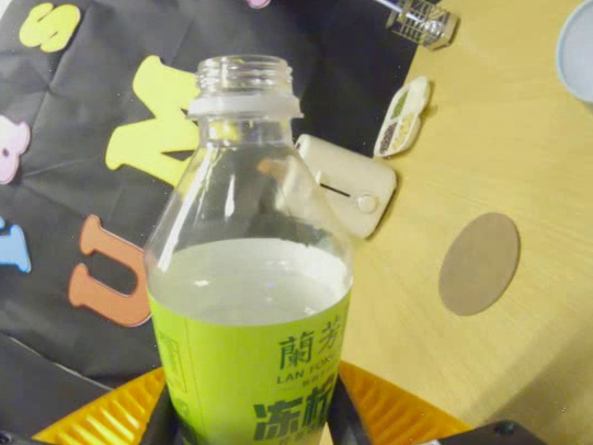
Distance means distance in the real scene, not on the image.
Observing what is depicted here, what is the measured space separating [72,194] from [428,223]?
89.3 cm

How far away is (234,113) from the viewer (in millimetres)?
91

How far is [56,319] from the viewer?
882mm

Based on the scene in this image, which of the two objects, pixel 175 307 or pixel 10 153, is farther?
pixel 10 153

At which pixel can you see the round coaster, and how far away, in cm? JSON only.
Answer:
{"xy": [479, 263], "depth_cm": 29.8}

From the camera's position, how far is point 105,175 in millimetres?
834

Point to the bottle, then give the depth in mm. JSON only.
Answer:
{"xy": [244, 303], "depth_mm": 85}

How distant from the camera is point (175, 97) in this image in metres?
0.777

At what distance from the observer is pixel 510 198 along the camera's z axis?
0.946 ft

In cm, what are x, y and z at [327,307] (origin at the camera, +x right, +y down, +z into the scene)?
(0.9, 2.6, 9.3)

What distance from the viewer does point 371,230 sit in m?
0.565

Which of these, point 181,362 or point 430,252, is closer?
point 181,362

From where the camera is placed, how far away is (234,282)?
0.280 feet

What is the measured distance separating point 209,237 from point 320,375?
60 millimetres

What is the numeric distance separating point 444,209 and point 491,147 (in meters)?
0.105

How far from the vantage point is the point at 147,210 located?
85.0 centimetres

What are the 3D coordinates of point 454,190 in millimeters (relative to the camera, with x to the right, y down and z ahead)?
(194, -44, 399)

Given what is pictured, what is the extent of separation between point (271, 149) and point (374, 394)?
10.0 cm

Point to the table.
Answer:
[573,346]

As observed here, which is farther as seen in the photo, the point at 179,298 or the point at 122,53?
the point at 122,53
